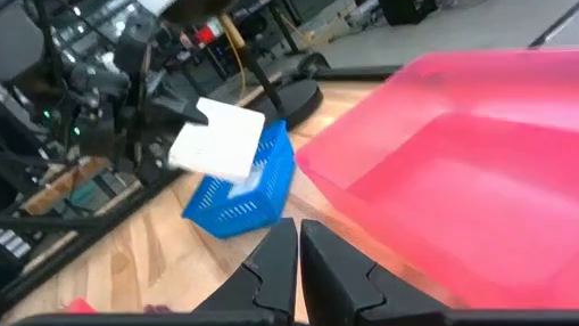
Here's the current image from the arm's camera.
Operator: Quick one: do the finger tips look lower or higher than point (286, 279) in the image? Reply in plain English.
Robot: The finger tips are higher in the image.
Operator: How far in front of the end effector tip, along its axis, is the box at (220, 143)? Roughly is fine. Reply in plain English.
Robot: I'd say 31 centimeters.
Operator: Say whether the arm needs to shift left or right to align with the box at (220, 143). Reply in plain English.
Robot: For the box at (220, 143), it's left.
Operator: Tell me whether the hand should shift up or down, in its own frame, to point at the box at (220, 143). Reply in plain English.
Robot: Move down.
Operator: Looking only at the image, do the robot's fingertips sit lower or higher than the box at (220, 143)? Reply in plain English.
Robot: In the image, the robot's fingertips appear lower than the box at (220, 143).
